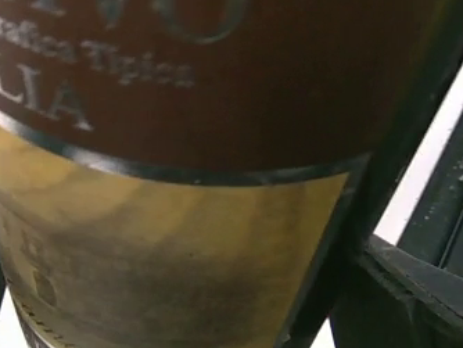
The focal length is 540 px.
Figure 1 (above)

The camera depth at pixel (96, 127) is 6 cm.
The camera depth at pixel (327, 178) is 7 cm.
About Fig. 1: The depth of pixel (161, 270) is 8 cm.
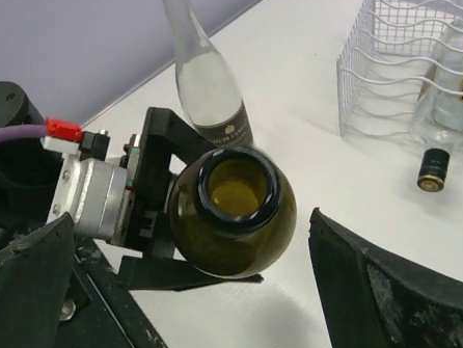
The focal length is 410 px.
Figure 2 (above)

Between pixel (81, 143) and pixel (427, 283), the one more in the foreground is pixel (427, 283).
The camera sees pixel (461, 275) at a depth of 47 cm.
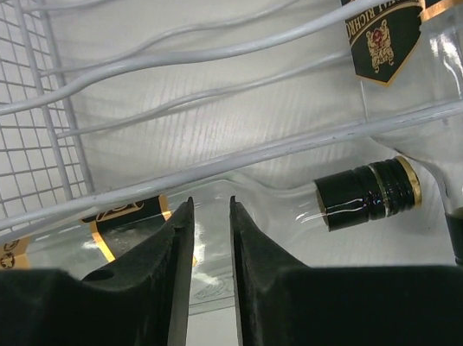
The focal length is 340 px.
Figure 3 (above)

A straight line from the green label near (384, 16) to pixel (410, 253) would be 15 cm long.
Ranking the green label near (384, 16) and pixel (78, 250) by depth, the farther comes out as pixel (78, 250).
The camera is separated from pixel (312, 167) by 22 cm.
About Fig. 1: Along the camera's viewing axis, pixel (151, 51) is 5 cm out.
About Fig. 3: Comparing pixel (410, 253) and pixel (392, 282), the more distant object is pixel (410, 253).
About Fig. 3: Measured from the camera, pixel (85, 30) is 22 cm away.
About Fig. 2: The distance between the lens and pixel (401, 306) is 8 cm.
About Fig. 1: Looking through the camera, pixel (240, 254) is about 8 cm away.
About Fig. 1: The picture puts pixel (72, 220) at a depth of 7 cm.
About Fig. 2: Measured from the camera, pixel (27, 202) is 31 cm away.
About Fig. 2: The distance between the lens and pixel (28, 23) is 67 cm.
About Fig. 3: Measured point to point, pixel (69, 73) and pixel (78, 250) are 13 cm apart.
